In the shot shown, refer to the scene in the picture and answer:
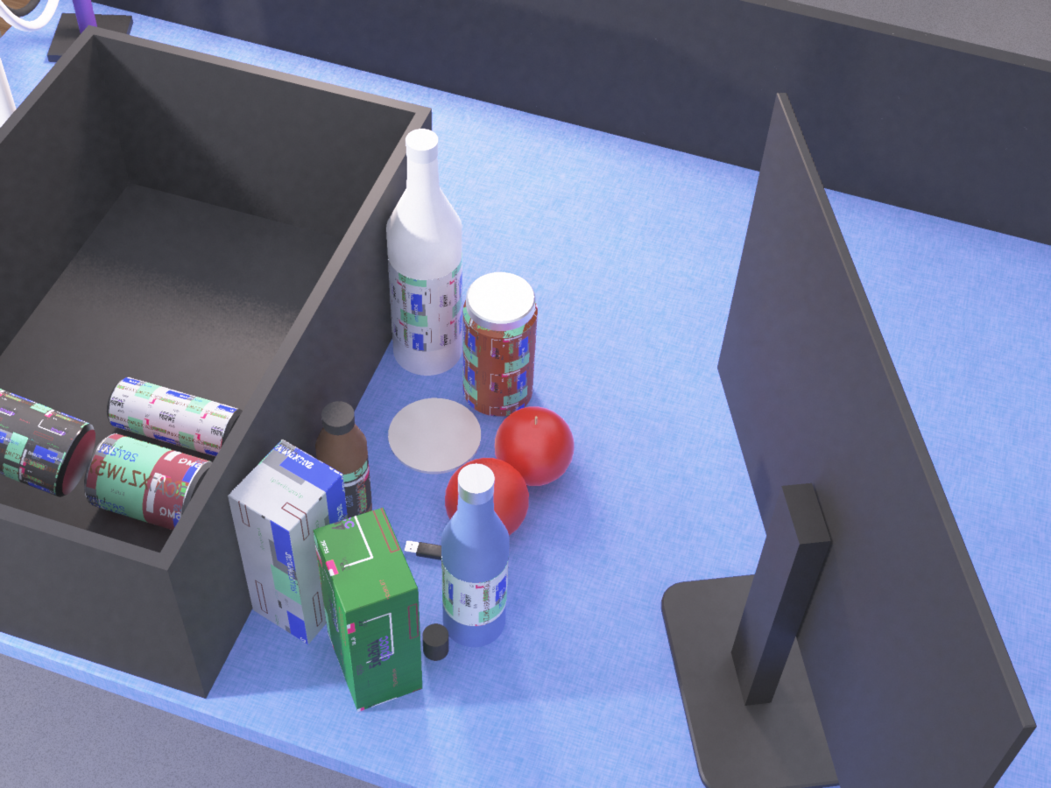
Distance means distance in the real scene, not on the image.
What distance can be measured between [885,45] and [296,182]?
678 mm

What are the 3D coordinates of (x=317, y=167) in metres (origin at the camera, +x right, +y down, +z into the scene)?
(-0.233, -0.254, 1.591)

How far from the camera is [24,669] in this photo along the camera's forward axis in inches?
81.51

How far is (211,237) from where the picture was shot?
1.661 meters

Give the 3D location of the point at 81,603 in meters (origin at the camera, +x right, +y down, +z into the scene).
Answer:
(-0.383, 0.181, 1.224)

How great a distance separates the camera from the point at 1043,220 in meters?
1.682

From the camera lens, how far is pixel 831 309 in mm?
1049

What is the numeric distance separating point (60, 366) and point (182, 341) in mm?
131

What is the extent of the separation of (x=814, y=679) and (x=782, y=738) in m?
0.132

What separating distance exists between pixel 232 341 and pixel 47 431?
0.295 meters

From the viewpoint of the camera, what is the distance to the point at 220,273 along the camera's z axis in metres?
1.625

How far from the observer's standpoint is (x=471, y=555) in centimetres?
122.3

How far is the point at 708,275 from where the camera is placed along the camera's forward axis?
5.429 feet

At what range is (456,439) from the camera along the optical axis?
1486 millimetres

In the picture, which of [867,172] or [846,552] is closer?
[846,552]

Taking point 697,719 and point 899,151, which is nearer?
point 697,719

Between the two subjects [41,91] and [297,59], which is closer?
[41,91]
